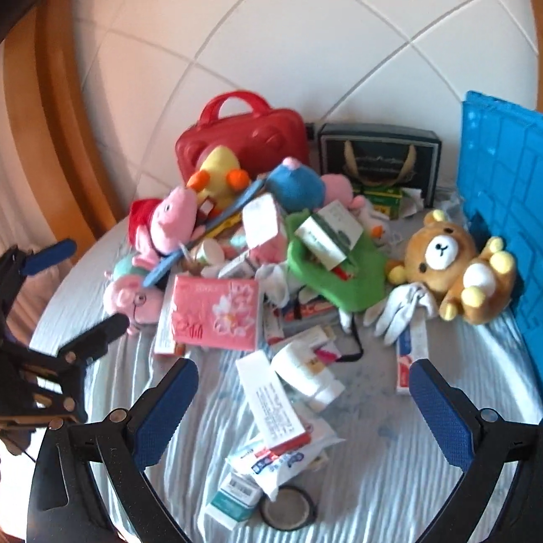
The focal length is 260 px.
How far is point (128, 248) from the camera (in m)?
0.579
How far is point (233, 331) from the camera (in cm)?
28.9
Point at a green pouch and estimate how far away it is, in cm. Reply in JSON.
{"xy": [338, 272], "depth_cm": 35.8}
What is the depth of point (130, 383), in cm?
30.1
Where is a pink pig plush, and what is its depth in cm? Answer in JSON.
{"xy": [170, 221], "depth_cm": 35.7}
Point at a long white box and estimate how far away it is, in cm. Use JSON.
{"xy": [271, 396], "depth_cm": 24.9}
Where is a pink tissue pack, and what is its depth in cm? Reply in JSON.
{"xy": [214, 313], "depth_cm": 28.9}
